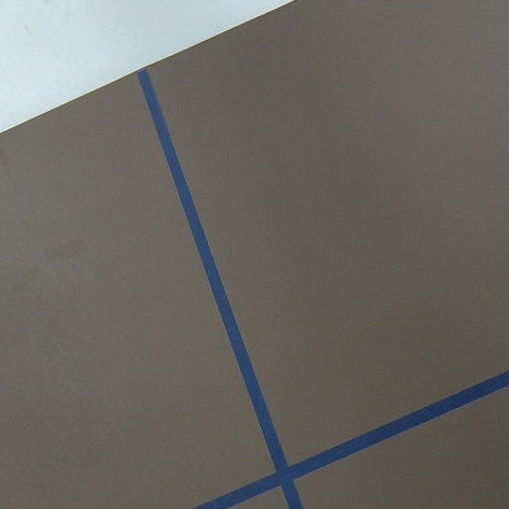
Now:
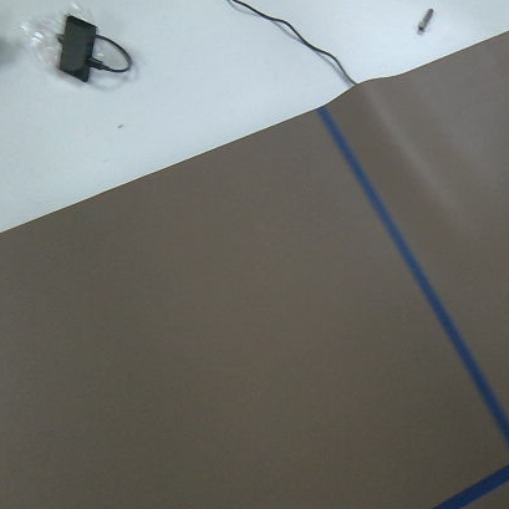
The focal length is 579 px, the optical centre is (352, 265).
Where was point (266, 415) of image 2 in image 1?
[479, 213]
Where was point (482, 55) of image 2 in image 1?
out of view
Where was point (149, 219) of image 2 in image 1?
[348, 25]
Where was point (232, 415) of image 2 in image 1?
[444, 213]
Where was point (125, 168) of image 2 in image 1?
out of view
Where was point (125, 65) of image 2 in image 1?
out of view
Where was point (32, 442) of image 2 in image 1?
[258, 233]
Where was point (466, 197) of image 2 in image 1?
out of view
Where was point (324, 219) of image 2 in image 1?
out of view
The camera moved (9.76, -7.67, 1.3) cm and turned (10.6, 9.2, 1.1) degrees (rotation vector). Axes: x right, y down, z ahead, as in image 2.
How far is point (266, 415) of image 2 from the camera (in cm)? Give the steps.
Same point in image 1: (479, 213)
Lens distortion: small
Corrected for the turn = (479, 213) rotated by (-10.6, -9.2, -1.1) degrees = (384, 319)
Disparity in x = 384 - 266 = 118 px
Pixels from centre = 384 - 352 = 32 px
Depth = (focal length * move right - pixels from centre * move ahead) / disparity = (579 * 9.76 - 32 * 1.3) / 118 = (5651.04 - 41.6) / 118 = 5609.44 / 118 = 47.5 cm
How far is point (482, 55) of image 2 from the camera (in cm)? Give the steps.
Same point in image 1: out of view, so can't triangulate
Estimated depth ~ 64.8 cm
